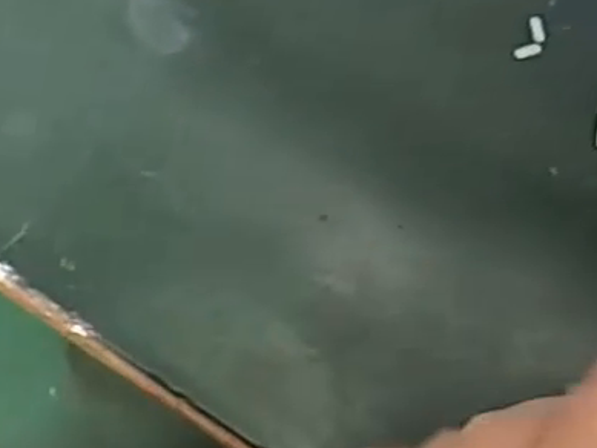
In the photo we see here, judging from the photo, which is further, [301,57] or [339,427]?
[301,57]

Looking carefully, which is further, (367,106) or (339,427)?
(367,106)

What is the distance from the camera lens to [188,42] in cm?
32.0

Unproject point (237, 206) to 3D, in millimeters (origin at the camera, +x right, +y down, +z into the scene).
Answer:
(-20, -6, 304)

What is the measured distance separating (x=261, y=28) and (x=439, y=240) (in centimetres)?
9.5

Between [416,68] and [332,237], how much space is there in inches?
2.77

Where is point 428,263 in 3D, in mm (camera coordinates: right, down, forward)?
(40, 12, 304)

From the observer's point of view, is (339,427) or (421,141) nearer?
(339,427)

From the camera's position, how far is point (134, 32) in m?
0.317

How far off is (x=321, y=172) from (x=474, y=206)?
49 millimetres

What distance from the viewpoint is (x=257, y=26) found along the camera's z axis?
32.7 cm

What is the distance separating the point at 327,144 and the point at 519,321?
81mm

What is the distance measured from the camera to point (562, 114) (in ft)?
1.077

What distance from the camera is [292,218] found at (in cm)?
30.3

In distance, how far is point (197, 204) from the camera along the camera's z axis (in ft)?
0.998

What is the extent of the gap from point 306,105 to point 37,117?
0.299ft

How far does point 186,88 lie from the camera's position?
314 millimetres

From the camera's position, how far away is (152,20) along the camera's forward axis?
320 mm

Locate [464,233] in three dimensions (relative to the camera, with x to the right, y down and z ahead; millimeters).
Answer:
(51, 3, 306)

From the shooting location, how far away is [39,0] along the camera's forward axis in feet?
1.041

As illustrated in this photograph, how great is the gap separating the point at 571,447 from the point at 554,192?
0.136m
